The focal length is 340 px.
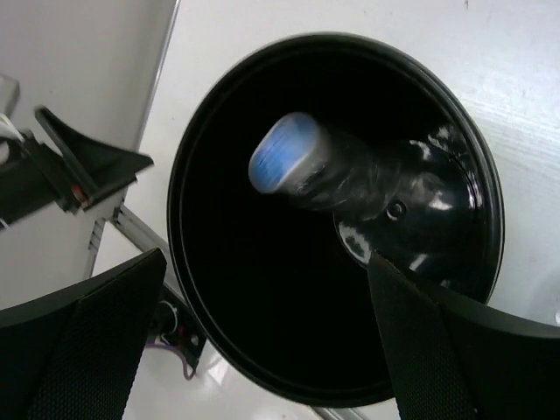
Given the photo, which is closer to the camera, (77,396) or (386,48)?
(77,396)

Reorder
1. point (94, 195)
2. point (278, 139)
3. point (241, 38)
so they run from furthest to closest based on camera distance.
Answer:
point (241, 38) → point (94, 195) → point (278, 139)

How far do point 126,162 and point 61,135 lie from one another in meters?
0.07

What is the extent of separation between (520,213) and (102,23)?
75.6 cm

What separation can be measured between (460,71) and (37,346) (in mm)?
464

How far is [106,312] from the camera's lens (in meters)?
0.10

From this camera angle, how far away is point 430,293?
0.10 meters

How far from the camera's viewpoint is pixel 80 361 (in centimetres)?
8.8

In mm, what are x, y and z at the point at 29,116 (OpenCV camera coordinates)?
(-463, -182, 625)

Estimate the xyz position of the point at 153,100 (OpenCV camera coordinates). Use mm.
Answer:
(-264, -240, 709)

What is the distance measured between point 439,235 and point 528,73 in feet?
0.65

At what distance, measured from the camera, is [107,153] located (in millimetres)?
379

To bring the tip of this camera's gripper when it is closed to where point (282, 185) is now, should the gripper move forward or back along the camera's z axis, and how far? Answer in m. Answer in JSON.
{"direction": "forward", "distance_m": 0.130}

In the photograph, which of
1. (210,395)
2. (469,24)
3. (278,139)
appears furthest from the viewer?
(210,395)

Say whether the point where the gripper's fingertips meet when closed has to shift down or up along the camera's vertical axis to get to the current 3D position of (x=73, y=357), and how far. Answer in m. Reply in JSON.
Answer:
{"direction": "down", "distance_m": 0.019}

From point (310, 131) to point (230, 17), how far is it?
17.04 inches

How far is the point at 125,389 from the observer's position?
0.373ft

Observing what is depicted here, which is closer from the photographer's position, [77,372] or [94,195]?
[77,372]

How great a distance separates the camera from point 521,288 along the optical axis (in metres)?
0.38

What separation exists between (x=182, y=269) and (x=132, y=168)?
17.1 cm

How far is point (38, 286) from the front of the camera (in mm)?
814

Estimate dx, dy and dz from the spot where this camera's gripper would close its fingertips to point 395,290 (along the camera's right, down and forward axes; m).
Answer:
(0.045, 0.009, -0.034)

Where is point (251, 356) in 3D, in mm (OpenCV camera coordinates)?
(-21, 105, 255)

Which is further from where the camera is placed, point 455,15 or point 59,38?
point 59,38

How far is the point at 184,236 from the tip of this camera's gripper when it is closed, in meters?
0.16

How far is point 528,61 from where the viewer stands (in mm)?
363

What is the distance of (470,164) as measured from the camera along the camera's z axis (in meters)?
0.17
